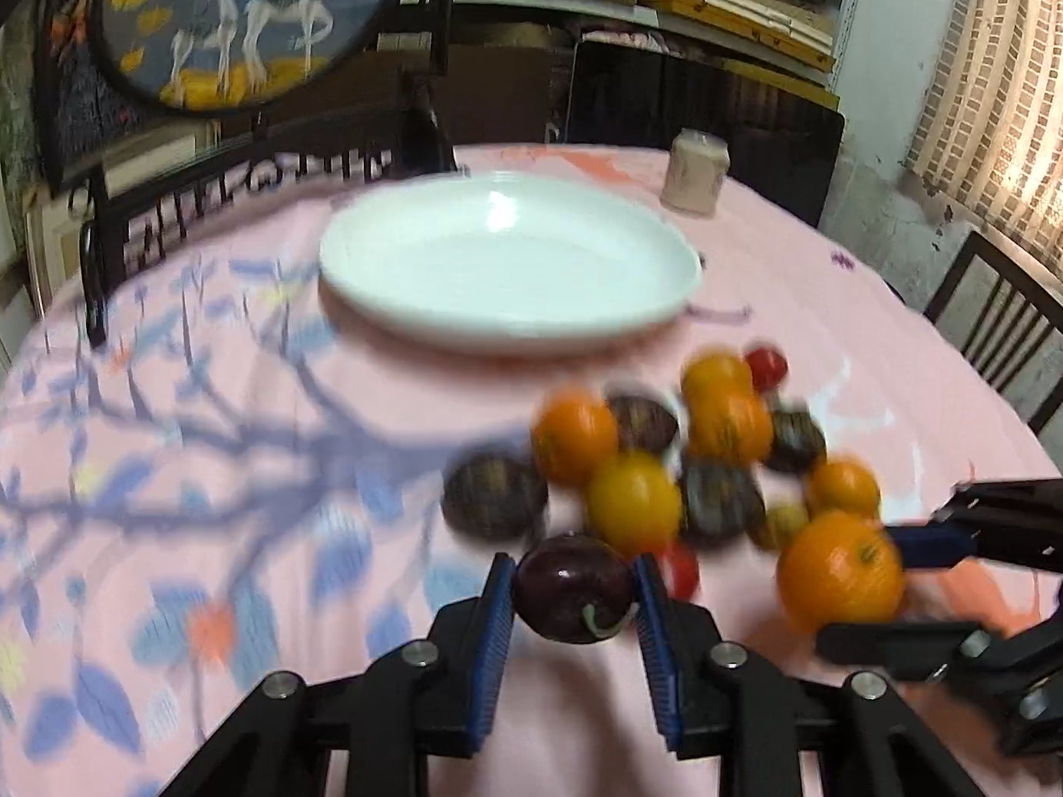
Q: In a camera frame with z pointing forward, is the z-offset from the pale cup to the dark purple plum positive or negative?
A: negative
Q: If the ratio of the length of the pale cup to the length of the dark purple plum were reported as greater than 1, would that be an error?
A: no
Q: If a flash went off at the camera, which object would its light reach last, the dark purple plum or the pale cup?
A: the pale cup
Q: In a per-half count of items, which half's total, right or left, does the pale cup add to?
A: right
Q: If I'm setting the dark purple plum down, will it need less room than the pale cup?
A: yes
